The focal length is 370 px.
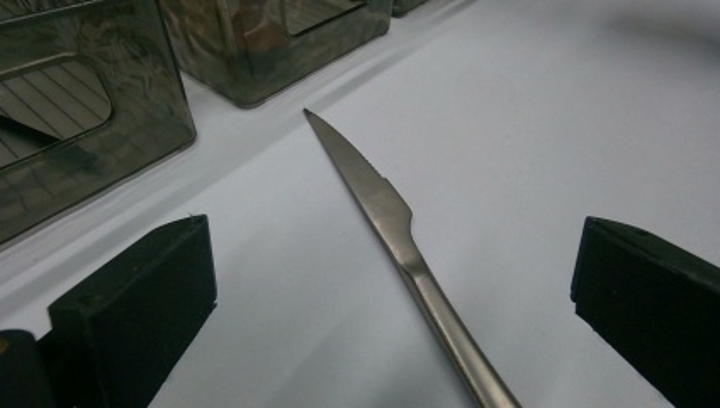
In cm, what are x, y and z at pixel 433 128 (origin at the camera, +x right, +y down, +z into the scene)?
(4.4, -4.6, 22.3)

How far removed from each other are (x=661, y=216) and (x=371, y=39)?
0.218m

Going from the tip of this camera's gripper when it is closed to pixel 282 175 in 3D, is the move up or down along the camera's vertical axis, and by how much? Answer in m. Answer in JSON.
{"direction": "up", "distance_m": 0.022}

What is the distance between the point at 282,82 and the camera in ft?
0.747

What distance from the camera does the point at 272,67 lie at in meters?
0.214

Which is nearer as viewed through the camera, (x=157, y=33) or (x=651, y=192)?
(x=157, y=33)

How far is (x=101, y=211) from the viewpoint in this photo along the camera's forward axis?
6.58 inches

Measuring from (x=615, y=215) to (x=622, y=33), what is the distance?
232 mm

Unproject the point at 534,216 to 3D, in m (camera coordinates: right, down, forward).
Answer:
(0.087, 0.006, 0.184)

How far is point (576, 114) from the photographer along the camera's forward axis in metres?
0.242

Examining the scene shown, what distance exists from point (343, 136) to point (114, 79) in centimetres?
11.1

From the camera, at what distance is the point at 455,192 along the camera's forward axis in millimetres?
190

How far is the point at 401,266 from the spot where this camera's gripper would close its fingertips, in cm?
4.7

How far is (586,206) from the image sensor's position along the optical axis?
19.1 cm

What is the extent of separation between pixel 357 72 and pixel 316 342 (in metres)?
0.186

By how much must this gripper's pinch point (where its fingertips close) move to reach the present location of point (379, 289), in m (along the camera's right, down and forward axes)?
(-0.002, 0.028, 0.039)

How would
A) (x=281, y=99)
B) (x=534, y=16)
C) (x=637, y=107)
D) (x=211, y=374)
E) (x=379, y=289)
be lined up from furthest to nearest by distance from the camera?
1. (x=534, y=16)
2. (x=637, y=107)
3. (x=281, y=99)
4. (x=379, y=289)
5. (x=211, y=374)

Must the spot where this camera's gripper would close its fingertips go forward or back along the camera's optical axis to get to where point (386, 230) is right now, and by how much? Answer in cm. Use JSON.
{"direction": "forward", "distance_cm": 5.5}

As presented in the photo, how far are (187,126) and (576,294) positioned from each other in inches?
7.29

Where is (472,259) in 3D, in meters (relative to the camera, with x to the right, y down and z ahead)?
(0.051, 0.025, 0.166)

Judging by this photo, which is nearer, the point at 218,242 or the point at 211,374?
the point at 211,374

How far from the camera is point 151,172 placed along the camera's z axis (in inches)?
7.24

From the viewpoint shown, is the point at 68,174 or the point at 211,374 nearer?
the point at 211,374

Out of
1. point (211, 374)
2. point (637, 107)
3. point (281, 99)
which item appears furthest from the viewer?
point (637, 107)

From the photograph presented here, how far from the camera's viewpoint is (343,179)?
0.621ft

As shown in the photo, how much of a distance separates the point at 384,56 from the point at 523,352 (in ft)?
0.708

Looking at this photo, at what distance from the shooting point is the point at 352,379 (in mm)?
130
